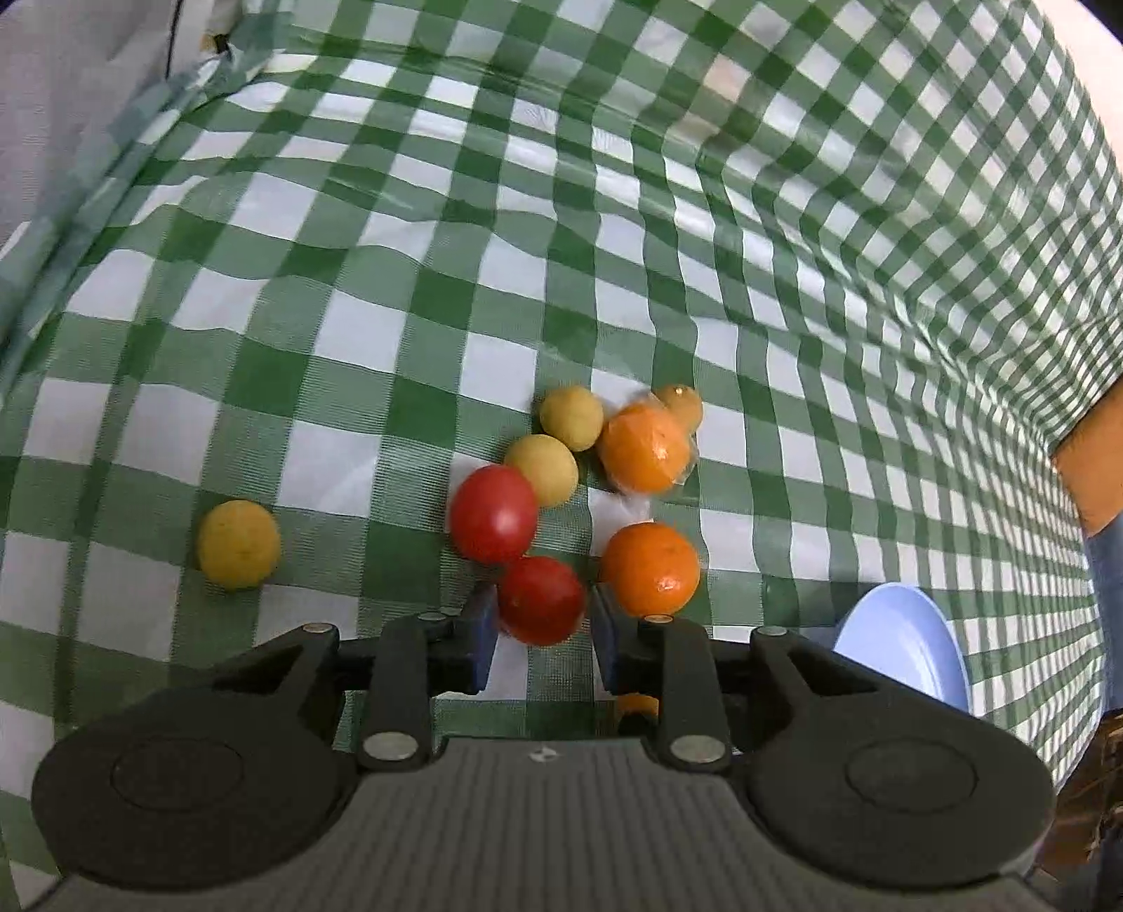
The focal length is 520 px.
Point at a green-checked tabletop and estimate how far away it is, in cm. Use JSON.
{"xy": [631, 211], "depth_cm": 30.4}
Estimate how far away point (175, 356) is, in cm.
15.1
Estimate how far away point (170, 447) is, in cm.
14.2
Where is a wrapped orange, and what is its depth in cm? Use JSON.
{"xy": [644, 447], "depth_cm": 20.7}
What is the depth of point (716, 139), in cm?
35.0
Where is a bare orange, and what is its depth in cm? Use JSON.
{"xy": [650, 569], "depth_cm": 18.7}
